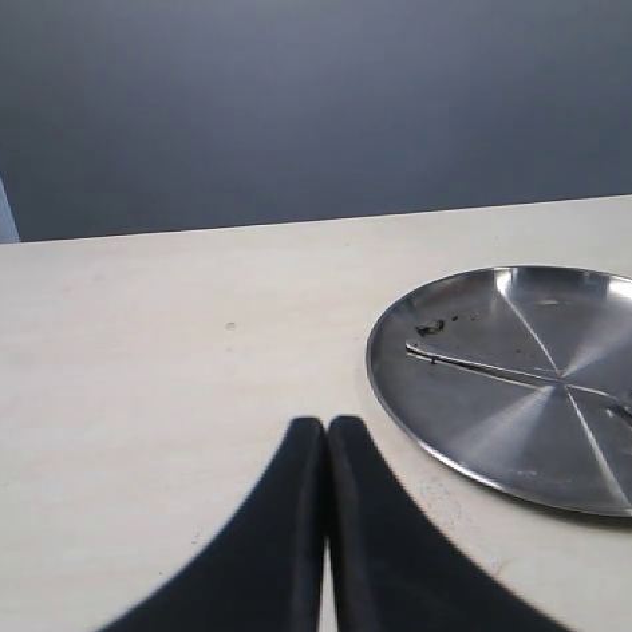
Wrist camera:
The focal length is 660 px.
(1) Robot, how far forward along the gripper's axis is the plate seen at (521, 443) from your fingertips? Use cm. Just the number.
Solution: 23.3
(2) How far are the fingers' ends from the spoon seen at (561, 382)? Use cm. Just the number.
Solution: 35.6
(3) Does the plate seen at (521, 443) appear on the right-hand side relative to the gripper? Answer yes or no.
Solution: Yes
